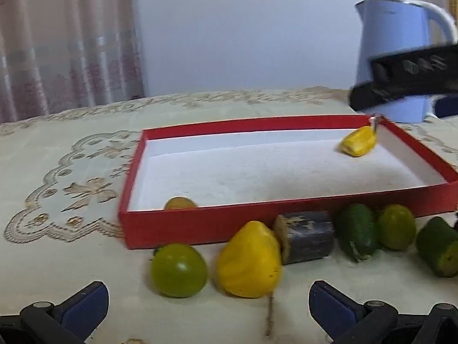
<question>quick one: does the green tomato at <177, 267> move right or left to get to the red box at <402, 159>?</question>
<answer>right</answer>
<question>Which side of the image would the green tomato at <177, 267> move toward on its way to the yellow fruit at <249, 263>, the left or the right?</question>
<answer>right</answer>
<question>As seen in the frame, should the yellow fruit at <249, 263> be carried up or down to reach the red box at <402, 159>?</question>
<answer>up</answer>
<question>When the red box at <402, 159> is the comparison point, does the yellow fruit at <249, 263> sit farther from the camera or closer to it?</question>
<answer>closer</answer>
